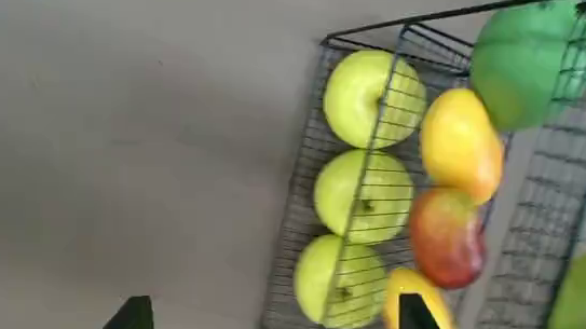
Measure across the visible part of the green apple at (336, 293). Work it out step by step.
Actual size ~ 10.2 cm
Edge pixels: (325, 326), (354, 244)
Apparent size = sqrt((354 - 325)**2 + (326 - 244)**2) = 87 px
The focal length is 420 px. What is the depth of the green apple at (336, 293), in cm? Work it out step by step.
Distance from the camera = focal length * actual size / apparent size = 420 * 10.2 / 87 = 49.2 cm
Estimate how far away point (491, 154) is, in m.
0.340
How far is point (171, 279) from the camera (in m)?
0.565
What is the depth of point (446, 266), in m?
0.354
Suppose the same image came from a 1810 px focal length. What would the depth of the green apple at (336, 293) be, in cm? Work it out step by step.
Distance from the camera = focal length * actual size / apparent size = 1810 * 10.2 / 87 = 212.2 cm
